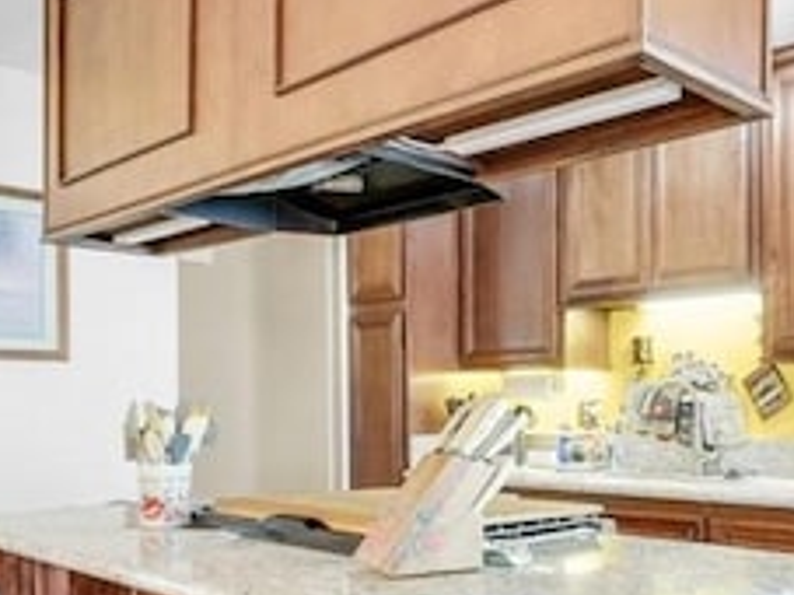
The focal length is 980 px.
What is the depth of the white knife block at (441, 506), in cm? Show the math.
Opposite edges: (356, 559), (507, 458)
True size ~ 27.8 cm
Apparent size = sqrt((507 - 356)**2 + (559 - 458)**2) = 182 px
Distance = focal length * true size / apparent size = 980 * 27.8 / 182 = 149.7 cm
